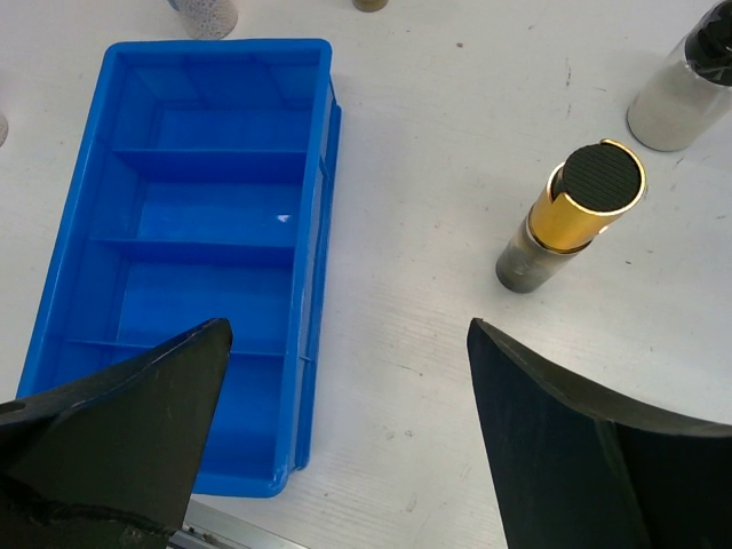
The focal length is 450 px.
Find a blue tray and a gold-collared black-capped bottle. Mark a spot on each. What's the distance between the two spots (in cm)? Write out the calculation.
Blue tray: pixel (310, 229), depth ≈ 32.5 cm
Gold-collared black-capped bottle: pixel (571, 217), depth ≈ 23.3 cm
Gap across the image ≈ 14.8 cm
Depth gap = 32.5 - 23.3 = 9.2 cm
Total distance = √(gap across the image² + depth gap²) = √(14.8² + 9.2²) = 17.4 cm
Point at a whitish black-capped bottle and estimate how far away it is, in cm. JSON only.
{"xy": [685, 86], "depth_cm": 34.1}
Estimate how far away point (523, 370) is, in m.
0.100
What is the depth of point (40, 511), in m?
0.067
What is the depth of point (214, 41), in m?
0.376
